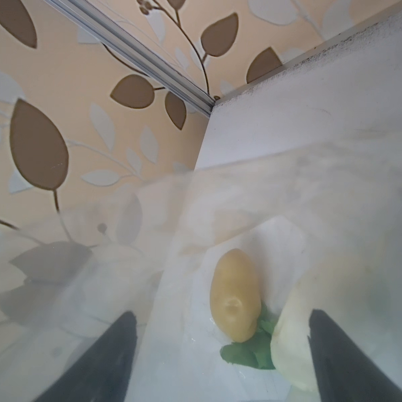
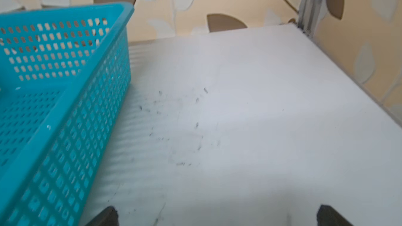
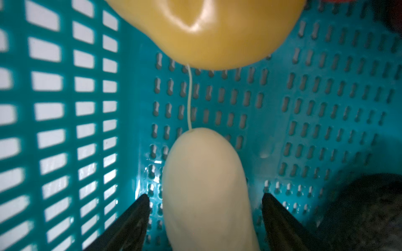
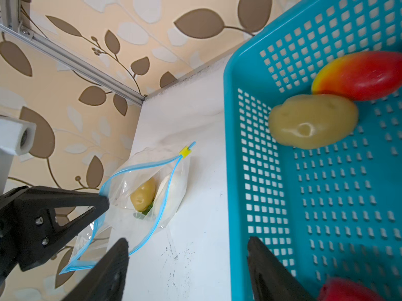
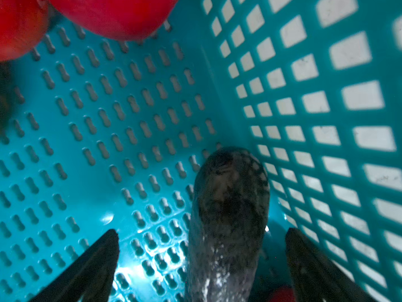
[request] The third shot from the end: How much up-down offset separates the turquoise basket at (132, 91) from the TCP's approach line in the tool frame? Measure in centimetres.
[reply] up by 6 cm
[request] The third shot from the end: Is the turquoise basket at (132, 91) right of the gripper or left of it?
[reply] left
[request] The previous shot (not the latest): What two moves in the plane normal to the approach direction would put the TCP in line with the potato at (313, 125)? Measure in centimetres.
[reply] right by 15 cm / up by 2 cm
